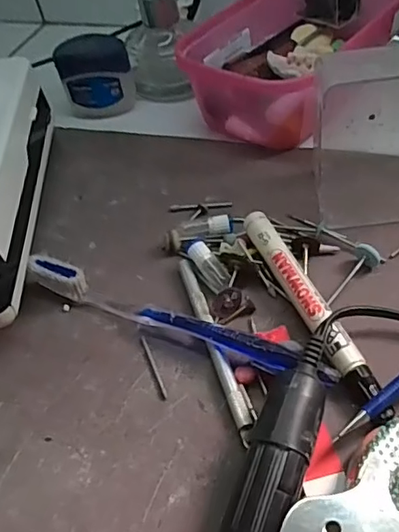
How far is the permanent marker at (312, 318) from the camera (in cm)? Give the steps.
Opposite edges: (247, 214), (372, 397)
Physical size across the view ≈ 12.0 cm
Size in pixels = √((372 − 247)² + (397 − 214)²) = 222 px
Focal length ≈ 530 px
Depth = focal length × physical size / size in pixels = 530 × 12.0 / 222 = 28.6 cm
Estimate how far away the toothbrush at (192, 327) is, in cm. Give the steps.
Opposite edges: (27, 266), (336, 382)
Physical size across the view ≈ 17.9 cm
Size in pixels = √((336 − 27)² + (382 − 266)²) = 330 px
Depth = focal length × physical size / size in pixels = 530 × 17.9 / 330 = 28.7 cm
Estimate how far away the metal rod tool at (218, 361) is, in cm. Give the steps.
Opposite edges: (181, 259), (249, 429)
Physical size across the view ≈ 10.0 cm
Size in pixels = √((249 − 181)² + (429 − 259)²) = 183 px
Depth = focal length × physical size / size in pixels = 530 × 10.0 / 183 = 29.0 cm
